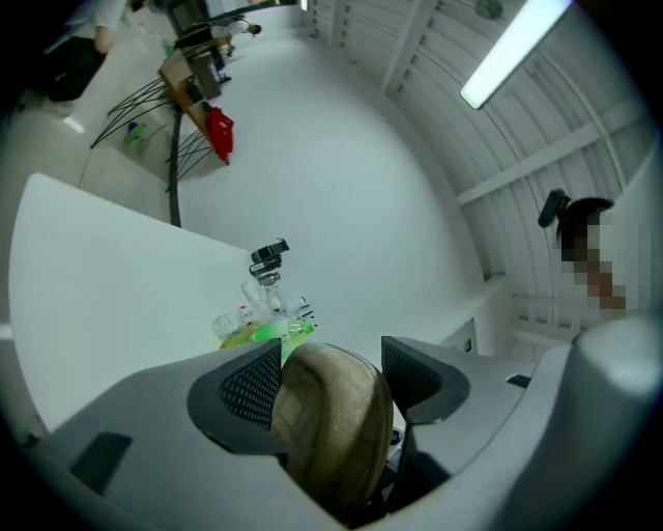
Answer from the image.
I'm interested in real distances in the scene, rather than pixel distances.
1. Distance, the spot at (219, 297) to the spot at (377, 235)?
109.4 cm.
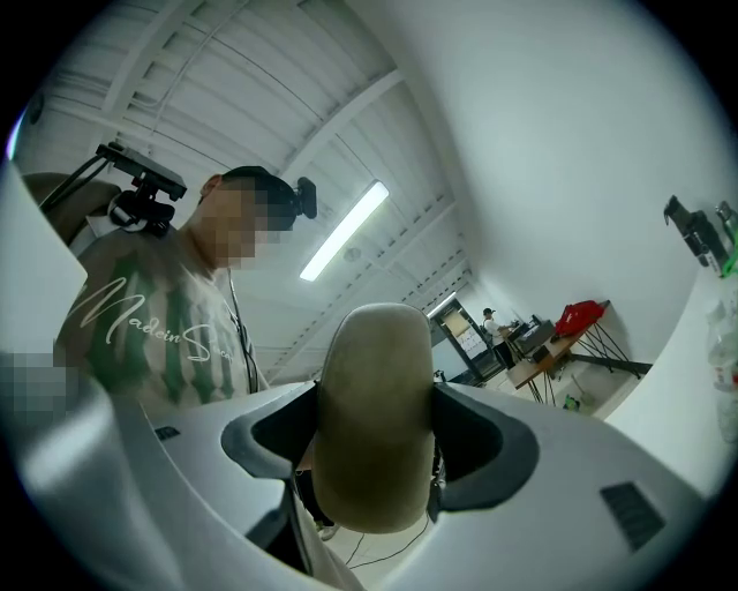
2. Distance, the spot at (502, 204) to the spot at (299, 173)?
178.8 cm.
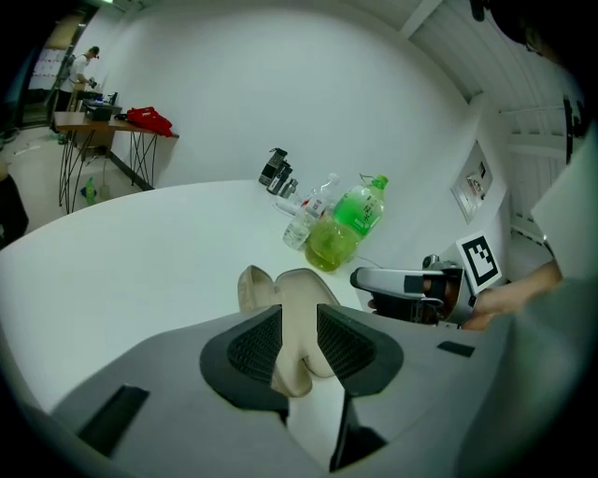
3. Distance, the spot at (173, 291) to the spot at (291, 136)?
107.9 cm.
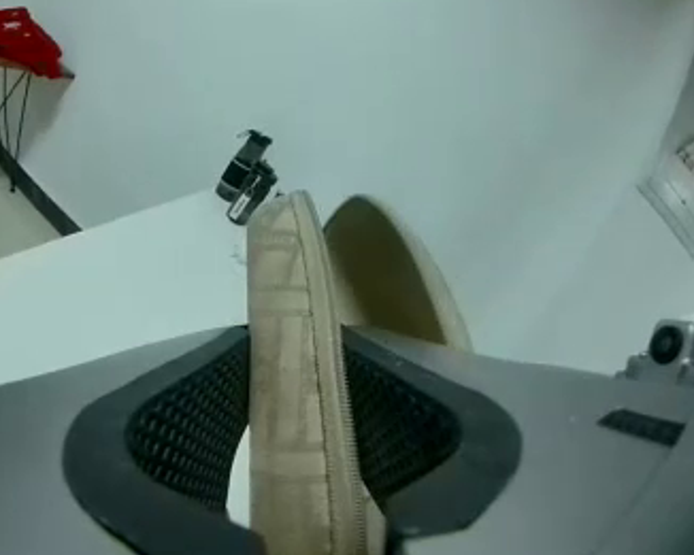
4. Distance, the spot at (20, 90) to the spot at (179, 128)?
98.0 cm.
